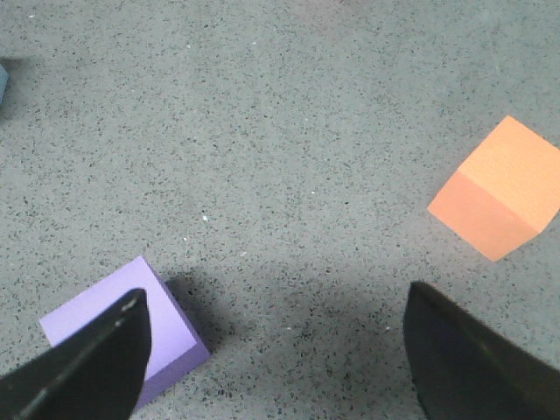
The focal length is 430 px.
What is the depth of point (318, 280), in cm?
30.2
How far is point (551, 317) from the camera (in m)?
0.295
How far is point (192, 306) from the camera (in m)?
0.293
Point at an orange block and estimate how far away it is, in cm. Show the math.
Location: (499, 201)
Opposite edges: (467, 240), (546, 141)
Size in pixels = sqrt((546 - 467)^2 + (240 - 141)^2) = 127 px
True size ≈ 8.2 cm
Depth = focal length * true size / size in pixels = 430 * 8.2 / 127 = 27.8 cm
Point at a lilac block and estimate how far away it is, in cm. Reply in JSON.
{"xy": [179, 350], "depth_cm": 22.4}
